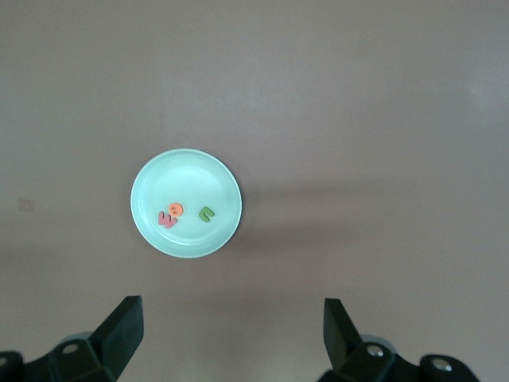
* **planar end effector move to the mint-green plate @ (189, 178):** 107 mm left / 38 mm up
